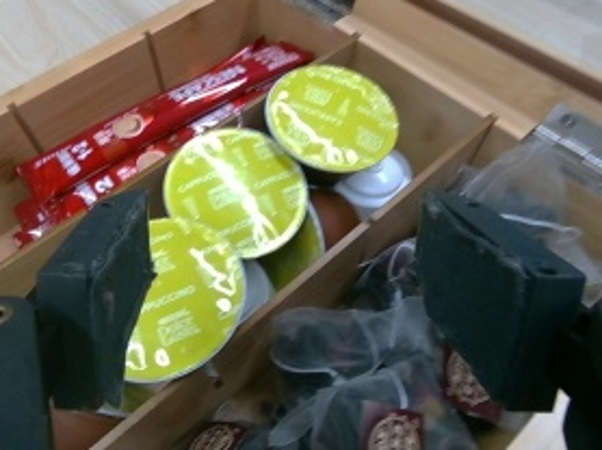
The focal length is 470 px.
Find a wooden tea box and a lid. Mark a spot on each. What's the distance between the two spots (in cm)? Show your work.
Wooden tea box: at (477, 78), depth: about 19.0 cm
Lid: at (195, 295), depth: about 14.0 cm
Difference across the image: about 13.4 cm
Depth difference = 19.0 - 14.0 = 5.0 cm
Total distance = sqrt(difference across the image^2 + depth difference^2) = sqrt(13.4^2 + 5.0^2) = 14.3 cm
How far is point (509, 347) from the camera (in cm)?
6.9
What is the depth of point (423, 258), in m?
0.095
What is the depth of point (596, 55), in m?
0.304
